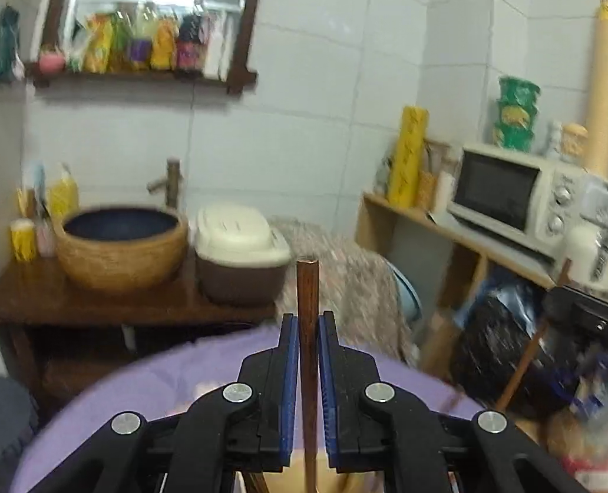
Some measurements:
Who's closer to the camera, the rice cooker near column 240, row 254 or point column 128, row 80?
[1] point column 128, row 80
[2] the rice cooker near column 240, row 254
2
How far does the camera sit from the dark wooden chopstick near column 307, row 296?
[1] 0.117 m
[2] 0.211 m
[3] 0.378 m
1
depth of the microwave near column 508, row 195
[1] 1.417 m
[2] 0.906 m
2
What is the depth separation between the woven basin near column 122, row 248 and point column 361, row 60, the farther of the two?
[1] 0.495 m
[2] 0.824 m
1
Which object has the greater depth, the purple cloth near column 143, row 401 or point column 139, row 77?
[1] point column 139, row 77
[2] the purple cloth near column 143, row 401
1
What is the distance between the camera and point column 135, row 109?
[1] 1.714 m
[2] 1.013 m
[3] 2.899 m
2
